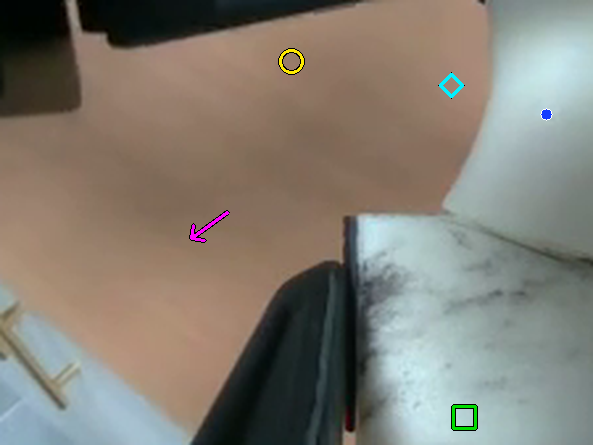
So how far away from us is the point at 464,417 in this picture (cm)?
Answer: Roughly 12.4 cm
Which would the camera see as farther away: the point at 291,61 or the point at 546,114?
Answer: The point at 291,61
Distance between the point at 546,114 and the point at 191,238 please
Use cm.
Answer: Roughly 47.0 cm
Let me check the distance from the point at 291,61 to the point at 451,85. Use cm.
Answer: Roughly 13.3 cm
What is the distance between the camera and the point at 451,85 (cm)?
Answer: Roughly 66.7 cm
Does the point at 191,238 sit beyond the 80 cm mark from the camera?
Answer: Nope
